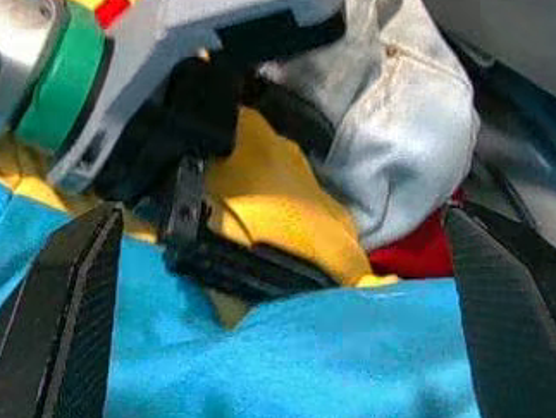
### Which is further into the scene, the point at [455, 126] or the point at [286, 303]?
The point at [455, 126]

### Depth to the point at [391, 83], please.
Approx. 0.275 m

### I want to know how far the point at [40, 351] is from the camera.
Approx. 0.074 m

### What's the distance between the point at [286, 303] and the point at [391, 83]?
Approx. 0.097 m

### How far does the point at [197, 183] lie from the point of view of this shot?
Approx. 0.226 m

